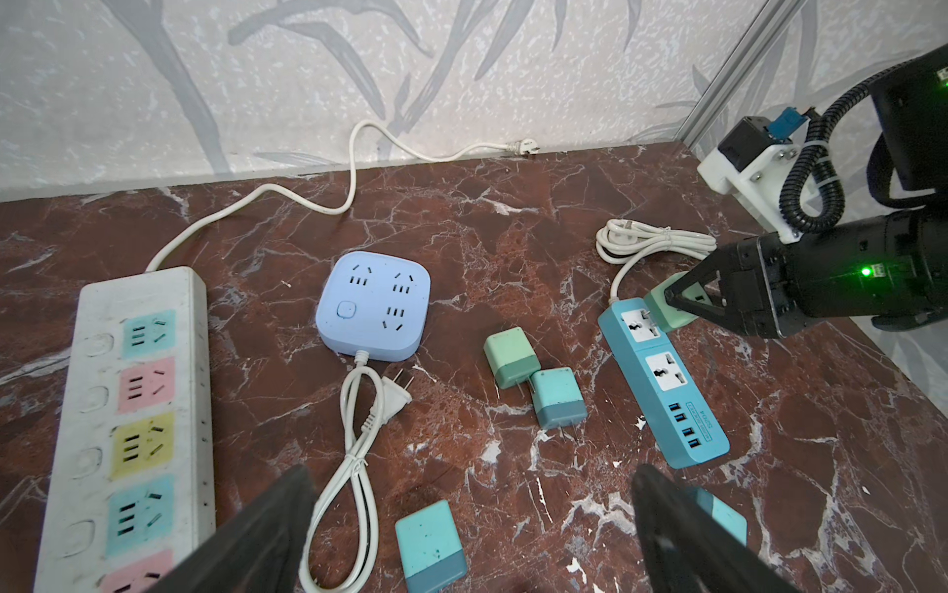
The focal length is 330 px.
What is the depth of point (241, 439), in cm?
26.8
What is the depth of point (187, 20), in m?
0.316
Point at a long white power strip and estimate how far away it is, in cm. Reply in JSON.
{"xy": [130, 505], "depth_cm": 21.3}
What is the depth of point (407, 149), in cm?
49.4
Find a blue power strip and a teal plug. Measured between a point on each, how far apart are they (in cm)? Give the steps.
Blue power strip: at (686, 429), depth ≈ 30.9 cm
Teal plug: at (426, 532), depth ≈ 23.6 cm
Offset in the image plane ≈ 23.5 cm
Depth offset = 30.9 − 23.6 = 7.3 cm
Straight-line distance = √(offset in the image plane² + depth offset²) = √(23.5² + 7.3²) = 24.6 cm
